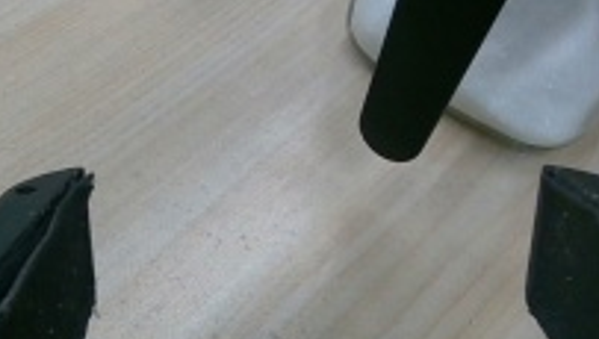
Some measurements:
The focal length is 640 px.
(1) Could you tell me how far apart the spot at (503, 254) and the jar at pixel (556, 45) really are?
A: 3.1 cm B: 2.0 cm C: 7.9 cm D: 5.0 cm
Solution: D
(2) Of the spot at (116, 325) and the spot at (352, 28), which one is farther from the camera?
A: the spot at (116, 325) B: the spot at (352, 28)
Solution: B
(3) Camera-to-jar at pixel (556, 45) range?
A: 27.6 cm B: 53.5 cm C: 14.3 cm
Solution: C
